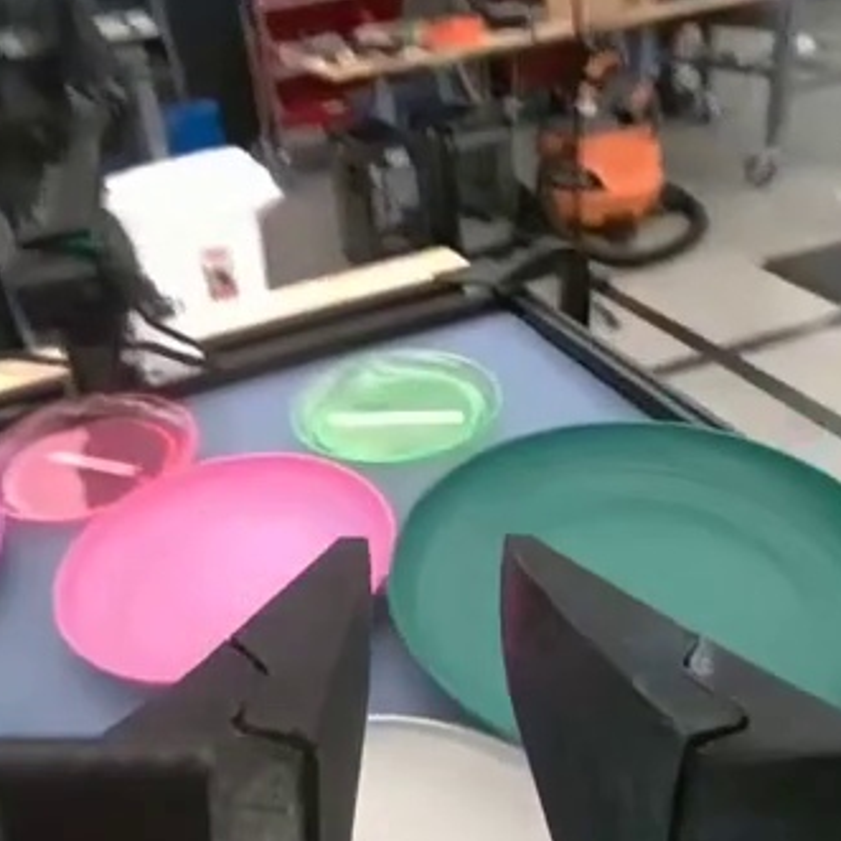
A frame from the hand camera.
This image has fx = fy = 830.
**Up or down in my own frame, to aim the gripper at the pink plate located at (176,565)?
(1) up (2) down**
2

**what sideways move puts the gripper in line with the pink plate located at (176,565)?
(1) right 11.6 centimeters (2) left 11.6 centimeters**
2

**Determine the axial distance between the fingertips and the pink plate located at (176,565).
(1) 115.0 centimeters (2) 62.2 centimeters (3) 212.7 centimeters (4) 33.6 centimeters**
4

